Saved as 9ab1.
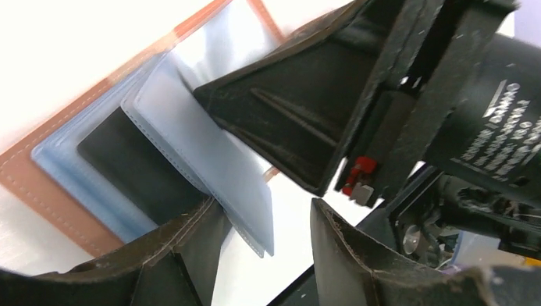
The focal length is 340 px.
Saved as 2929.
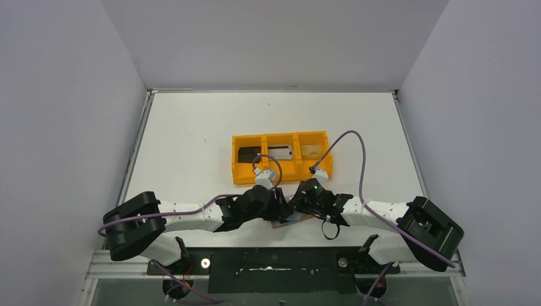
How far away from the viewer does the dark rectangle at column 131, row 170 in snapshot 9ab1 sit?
Around 15.0 centimeters.
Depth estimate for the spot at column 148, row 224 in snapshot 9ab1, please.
It's roughly 15.7 centimeters from the lens.
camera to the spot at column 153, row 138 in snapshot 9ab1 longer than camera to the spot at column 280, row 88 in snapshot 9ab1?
No
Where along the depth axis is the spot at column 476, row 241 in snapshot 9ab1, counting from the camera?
Looks like 43.7 centimeters.
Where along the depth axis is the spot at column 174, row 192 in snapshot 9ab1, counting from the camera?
The spot at column 174, row 192 in snapshot 9ab1 sits about 16.0 centimeters away.
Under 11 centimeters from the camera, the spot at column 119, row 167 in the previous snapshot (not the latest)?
No
